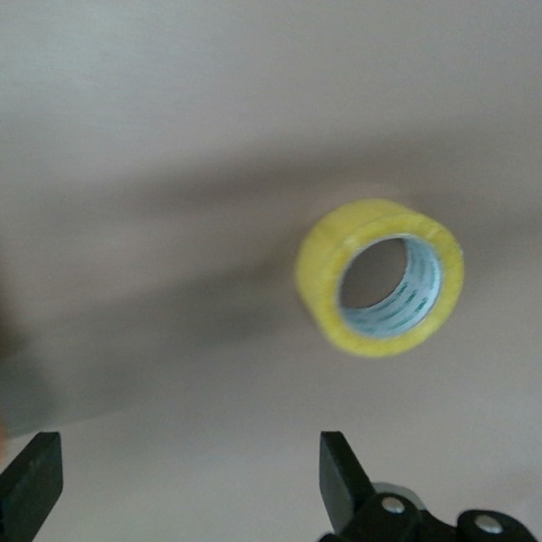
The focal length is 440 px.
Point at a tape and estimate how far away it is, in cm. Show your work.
Position in the image: (387, 328)
Edges: (314, 318), (446, 230)
Apparent span = sqrt((446 - 314)^2 + (318 - 230)^2) = 159 px
Physical span: about 11.1 cm
Distance from the camera = focal length * physical span / apparent span = 440 * 11.1 / 159 = 30.7 cm
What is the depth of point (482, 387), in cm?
41.0
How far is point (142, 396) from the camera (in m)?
0.36
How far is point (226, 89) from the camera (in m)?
0.28
